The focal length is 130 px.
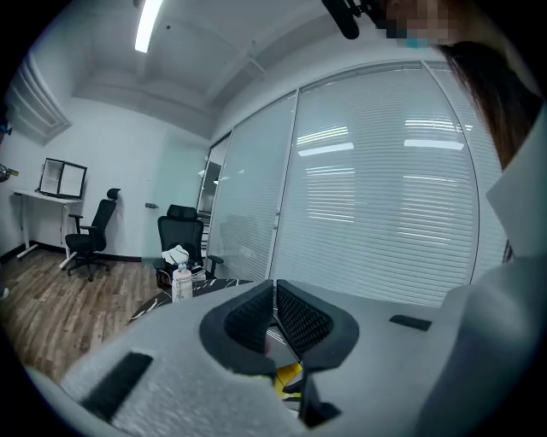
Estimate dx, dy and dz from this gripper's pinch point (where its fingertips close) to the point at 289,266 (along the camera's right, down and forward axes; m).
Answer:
(0.090, 0.261, 0.671)

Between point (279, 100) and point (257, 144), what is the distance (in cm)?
57.3

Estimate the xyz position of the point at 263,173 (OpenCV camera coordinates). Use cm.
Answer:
(-8.4, -36.6, 104.8)

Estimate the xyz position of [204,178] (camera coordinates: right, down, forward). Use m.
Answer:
(-1.367, -0.762, 2.325)

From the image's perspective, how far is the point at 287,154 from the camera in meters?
0.894

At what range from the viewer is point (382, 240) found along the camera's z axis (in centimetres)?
48.5

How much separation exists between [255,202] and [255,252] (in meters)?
0.402

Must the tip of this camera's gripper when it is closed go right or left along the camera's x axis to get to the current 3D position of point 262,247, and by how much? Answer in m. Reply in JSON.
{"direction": "left", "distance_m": 0.089}

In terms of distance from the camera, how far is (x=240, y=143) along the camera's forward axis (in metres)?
1.419

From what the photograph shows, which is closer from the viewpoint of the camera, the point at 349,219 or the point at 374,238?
the point at 374,238

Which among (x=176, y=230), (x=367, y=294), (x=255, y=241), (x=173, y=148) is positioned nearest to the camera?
(x=367, y=294)

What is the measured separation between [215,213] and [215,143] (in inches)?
62.68

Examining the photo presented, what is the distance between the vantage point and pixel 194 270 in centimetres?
102.1

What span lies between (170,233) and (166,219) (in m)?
0.158

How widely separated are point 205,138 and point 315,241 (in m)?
2.851

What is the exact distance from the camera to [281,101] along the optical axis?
1.065 m

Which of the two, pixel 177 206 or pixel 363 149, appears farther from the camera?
pixel 177 206

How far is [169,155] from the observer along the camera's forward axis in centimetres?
178.7

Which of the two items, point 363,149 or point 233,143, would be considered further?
point 233,143

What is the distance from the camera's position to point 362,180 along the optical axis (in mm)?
572

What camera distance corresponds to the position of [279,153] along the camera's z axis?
962 mm

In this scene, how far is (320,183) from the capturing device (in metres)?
0.725

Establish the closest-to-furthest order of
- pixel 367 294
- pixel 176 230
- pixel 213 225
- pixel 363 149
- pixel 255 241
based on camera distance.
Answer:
pixel 367 294
pixel 363 149
pixel 255 241
pixel 176 230
pixel 213 225

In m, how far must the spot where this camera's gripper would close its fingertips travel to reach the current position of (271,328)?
0.386

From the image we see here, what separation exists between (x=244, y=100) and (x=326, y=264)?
2.612m

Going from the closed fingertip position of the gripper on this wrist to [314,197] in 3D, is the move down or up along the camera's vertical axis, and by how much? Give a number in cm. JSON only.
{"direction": "up", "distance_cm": 17.0}

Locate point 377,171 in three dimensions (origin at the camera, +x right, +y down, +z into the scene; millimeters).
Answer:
(519, -227, 525)
